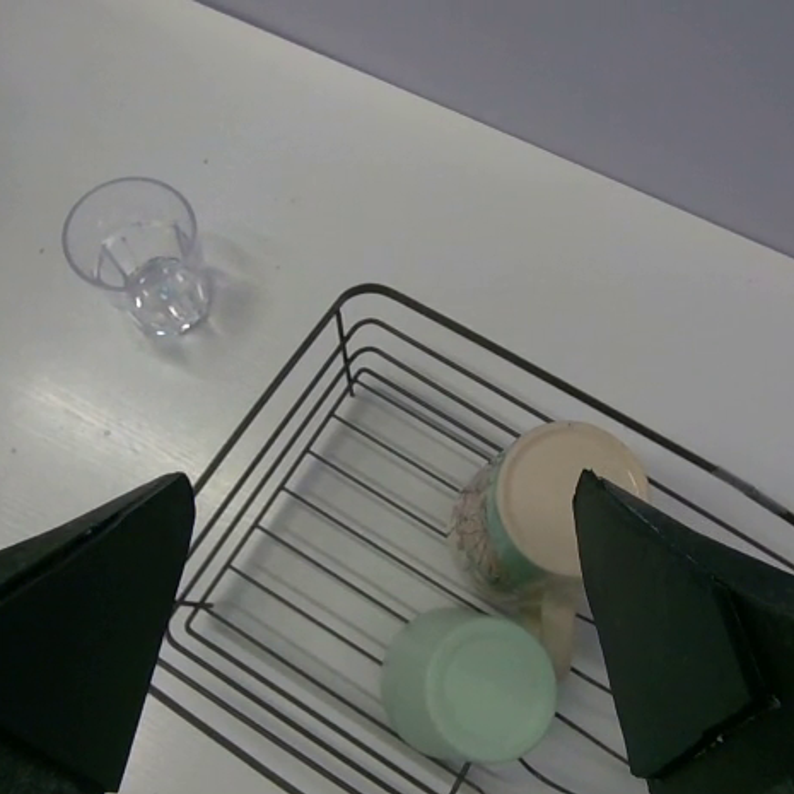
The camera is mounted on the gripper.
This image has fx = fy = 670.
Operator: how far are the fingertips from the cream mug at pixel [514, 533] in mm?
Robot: 172 mm
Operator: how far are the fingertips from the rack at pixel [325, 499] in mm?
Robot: 327 mm
